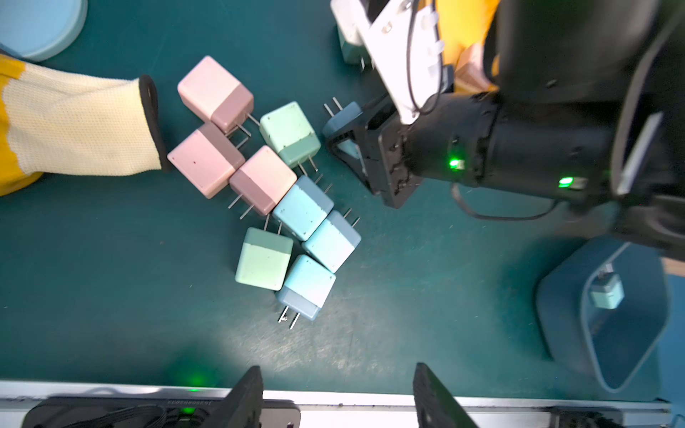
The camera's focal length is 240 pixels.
Prompt: What is the distance between the camera and the spot at [280, 293]? A rough figure will do.
Response: Approximately 21 centimetres

Prompt: Please tell me the depth of the spot at [466, 371] as seen from the camera. A rough figure will do.
Response: Approximately 31 centimetres

Prompt: What's the depth of the spot at [506, 231] in this frame? A rough figure will do.
Response: Approximately 35 centimetres

Prompt: The spot at [527, 51] vs the spot at [232, 246], which is nearer the lens?
Response: The spot at [527, 51]

Prompt: Camera-to-spot at [131, 257] range? A rough figure will do.
Response: Approximately 20 centimetres

